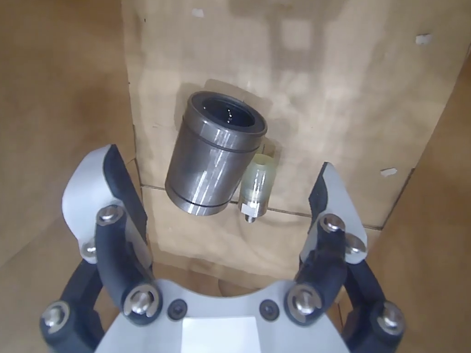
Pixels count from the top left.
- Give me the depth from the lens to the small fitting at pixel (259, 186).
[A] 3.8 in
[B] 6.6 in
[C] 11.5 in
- B
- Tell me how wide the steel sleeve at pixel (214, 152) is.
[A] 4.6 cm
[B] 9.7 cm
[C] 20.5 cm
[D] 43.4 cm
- A
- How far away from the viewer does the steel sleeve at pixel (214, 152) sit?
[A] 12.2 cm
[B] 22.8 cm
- A
